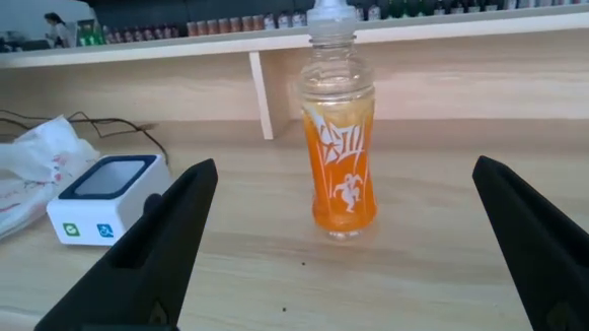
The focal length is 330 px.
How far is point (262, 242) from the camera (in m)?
0.343
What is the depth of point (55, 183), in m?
0.445
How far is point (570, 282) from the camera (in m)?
0.075
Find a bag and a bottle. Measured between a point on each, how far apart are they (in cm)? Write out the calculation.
Bag: at (57, 158), depth ≈ 47.7 cm
Bottle: at (337, 76), depth ≈ 25.8 cm
Difference across the image ≈ 39.9 cm
Depth difference = 47.7 − 25.8 = 21.9 cm
Straight-line distance = √(difference across the image² + depth difference²) = √(39.9² + 21.9²) = 45.5 cm
